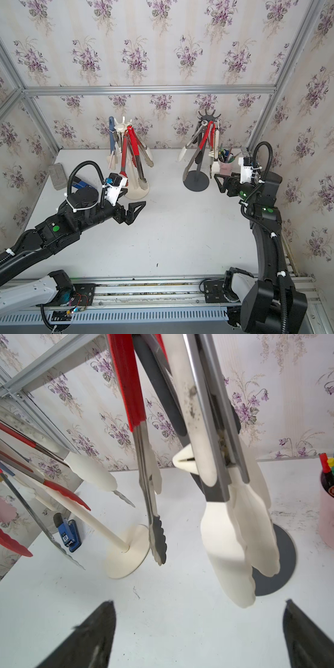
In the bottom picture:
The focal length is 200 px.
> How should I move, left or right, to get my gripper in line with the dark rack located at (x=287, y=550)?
right
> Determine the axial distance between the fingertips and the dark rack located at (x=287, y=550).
approx. 8.7 inches
